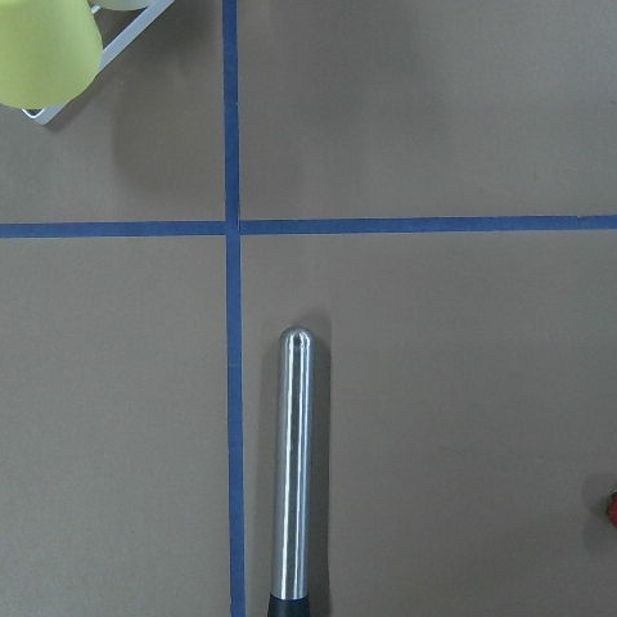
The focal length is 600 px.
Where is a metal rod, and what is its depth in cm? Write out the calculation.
Location: (297, 341)
Opposite edges: (275, 463), (309, 464)
Span in pixels = sqrt((309 - 275)^2 + (464 - 463)^2) = 34 px
Real span ≈ 2.3 cm
Distance = focal length * real span / span in pixels = 600 * 2.3 / 34 = 40.6 cm
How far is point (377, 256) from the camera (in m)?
0.403
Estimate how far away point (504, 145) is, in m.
0.402
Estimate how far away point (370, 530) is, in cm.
40.3
